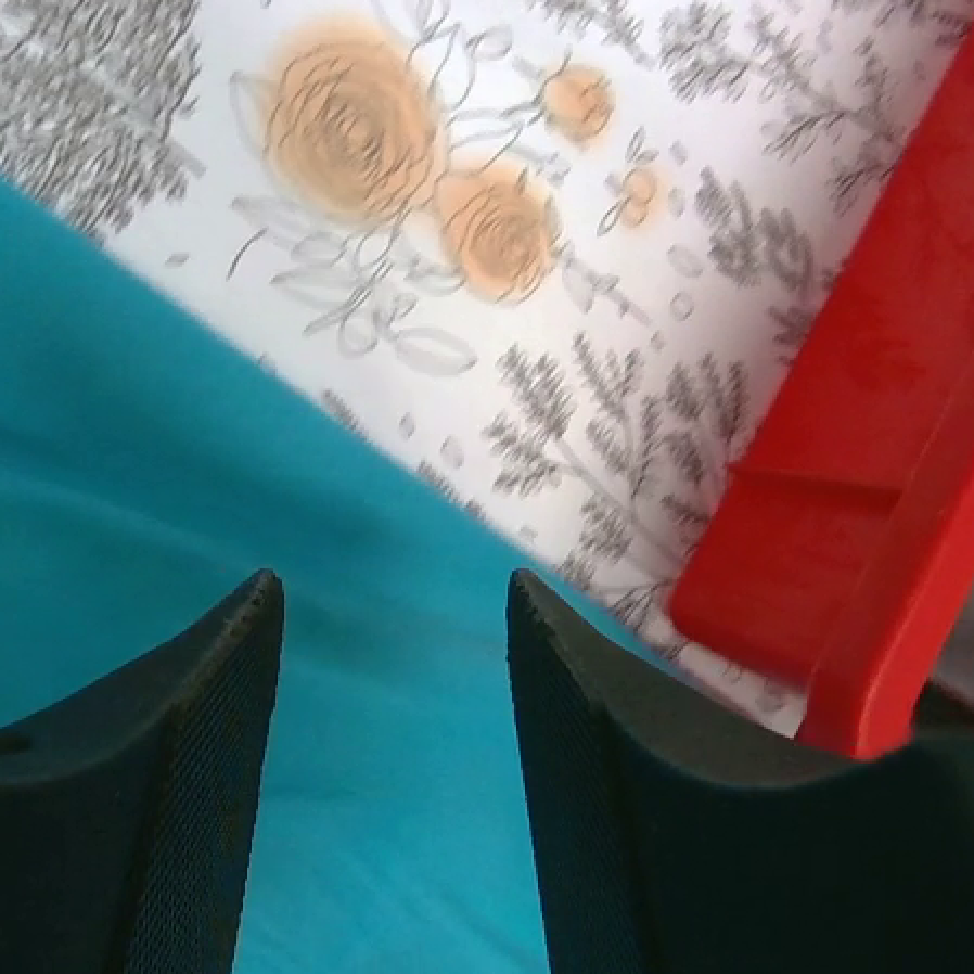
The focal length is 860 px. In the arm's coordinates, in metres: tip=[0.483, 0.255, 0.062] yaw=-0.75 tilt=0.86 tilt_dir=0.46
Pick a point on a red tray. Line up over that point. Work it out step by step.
Red tray: pixel (836, 565)
Going straight down, the gripper lands at: (322, 550)
Error right in the picture ≈ 0.098 m
Error up in the picture ≈ -0.001 m
Picture right, in the arm's axes = (cos(yaw), sin(yaw)) = (cos(-0.75), sin(-0.75)) = (0.732, -0.682)
Picture up, in the arm's axes = (-sin(yaw), cos(yaw)) = (0.682, 0.732)
Move = error right × picture right + error up × picture up = 0.098 × (0.732, -0.682) + (-0.001) × (0.682, 0.732) = (0.071, -0.068) m
New position = tip + move = (0.483, 0.255) + (0.071, -0.068) = (0.554, 0.187) m
Length of the move = √(0.071² + (-0.068)²) = 0.098 m
Lined up already (within 0.02 m)? 0.098 ≥ 0.02, so no
